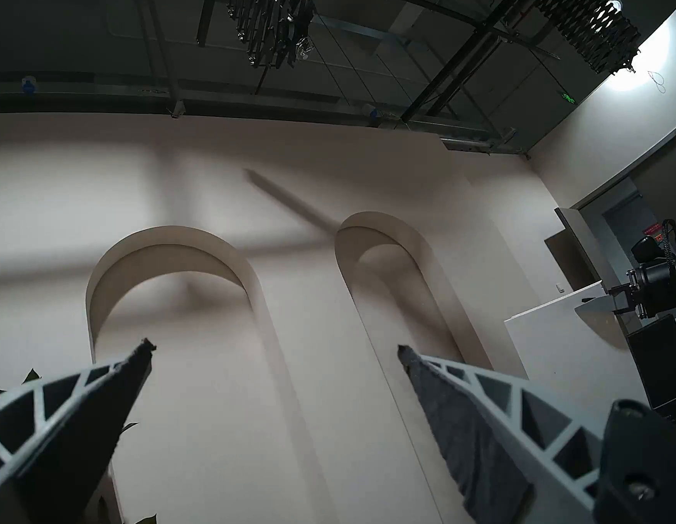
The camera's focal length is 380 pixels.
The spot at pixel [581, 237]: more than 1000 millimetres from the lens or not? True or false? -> true
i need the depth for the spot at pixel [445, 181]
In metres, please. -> 3.093 metres, roughly.
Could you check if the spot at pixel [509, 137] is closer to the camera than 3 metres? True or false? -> false
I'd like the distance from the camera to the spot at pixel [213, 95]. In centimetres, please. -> I'd estimate 230.2 centimetres.
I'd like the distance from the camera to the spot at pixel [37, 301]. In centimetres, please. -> 127.6 centimetres from the camera.
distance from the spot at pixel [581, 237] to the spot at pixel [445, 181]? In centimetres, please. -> Just about 172.9 centimetres.
